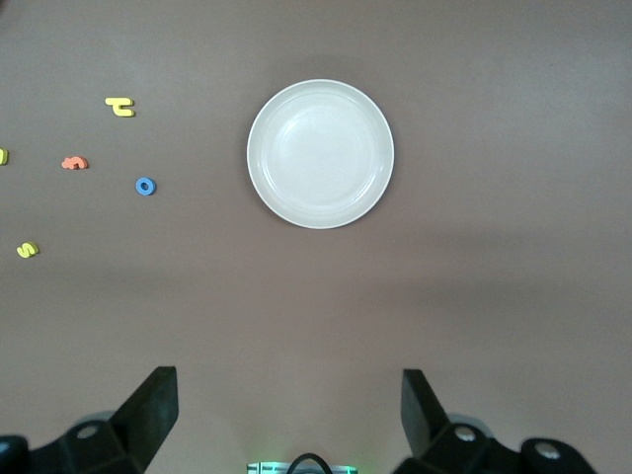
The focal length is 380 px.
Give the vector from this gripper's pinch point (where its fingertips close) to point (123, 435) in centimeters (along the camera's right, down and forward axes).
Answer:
(-4.7, -0.1, -5.2)

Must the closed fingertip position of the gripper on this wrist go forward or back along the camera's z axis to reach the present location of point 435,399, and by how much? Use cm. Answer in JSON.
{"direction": "back", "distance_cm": 4.0}

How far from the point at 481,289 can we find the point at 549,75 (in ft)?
1.031

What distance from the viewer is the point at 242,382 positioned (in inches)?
24.81

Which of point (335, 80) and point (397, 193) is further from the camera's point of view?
point (397, 193)

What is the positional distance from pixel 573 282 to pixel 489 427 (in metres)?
0.280

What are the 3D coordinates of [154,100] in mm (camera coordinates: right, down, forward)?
(-225, -190, 521)

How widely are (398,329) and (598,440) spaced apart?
0.411 m

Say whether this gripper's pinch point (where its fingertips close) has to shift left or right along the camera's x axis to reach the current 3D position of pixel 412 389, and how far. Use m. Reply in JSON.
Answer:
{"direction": "right", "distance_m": 0.043}

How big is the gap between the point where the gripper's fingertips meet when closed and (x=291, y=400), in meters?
0.520

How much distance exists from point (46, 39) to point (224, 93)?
0.242 m

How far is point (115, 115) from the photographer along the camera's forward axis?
20.69 inches

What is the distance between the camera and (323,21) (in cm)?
49.6

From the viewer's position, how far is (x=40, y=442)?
0.662 m

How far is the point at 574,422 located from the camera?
2.100 feet

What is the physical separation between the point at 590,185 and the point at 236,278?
1.763ft

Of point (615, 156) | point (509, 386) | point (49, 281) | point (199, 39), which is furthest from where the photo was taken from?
point (509, 386)

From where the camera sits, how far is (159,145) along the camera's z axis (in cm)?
53.6

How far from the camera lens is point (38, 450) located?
4.20 inches

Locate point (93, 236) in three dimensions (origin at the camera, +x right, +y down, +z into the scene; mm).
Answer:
(-338, -3, 570)

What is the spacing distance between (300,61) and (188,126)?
17.8 centimetres

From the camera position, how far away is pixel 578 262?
574 mm

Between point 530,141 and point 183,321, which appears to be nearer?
point 530,141

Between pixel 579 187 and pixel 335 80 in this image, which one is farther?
pixel 579 187

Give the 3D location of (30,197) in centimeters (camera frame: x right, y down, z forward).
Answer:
(-42.3, -6.1, 55.5)

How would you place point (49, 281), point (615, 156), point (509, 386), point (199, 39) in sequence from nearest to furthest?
1. point (199, 39)
2. point (615, 156)
3. point (49, 281)
4. point (509, 386)

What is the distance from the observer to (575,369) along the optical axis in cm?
61.7
